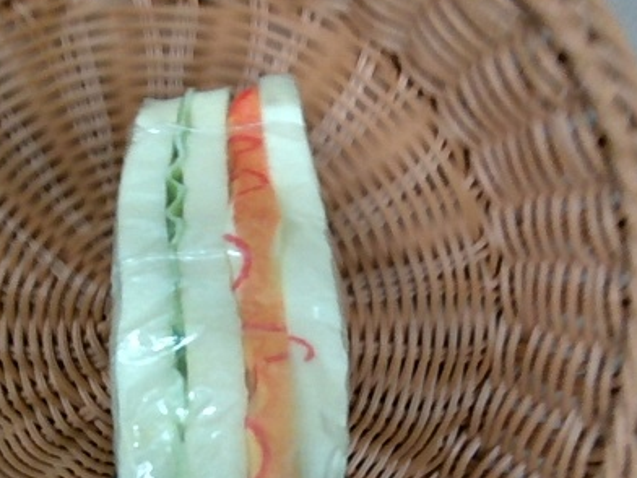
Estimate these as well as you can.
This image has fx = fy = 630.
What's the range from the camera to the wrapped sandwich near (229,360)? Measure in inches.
5.0 in

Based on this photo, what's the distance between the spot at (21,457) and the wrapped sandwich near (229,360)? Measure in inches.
5.4 in

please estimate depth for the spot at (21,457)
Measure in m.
0.216 m

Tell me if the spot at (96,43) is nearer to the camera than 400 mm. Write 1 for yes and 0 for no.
1

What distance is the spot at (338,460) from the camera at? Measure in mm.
126 mm

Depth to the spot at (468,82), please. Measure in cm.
18.6 cm

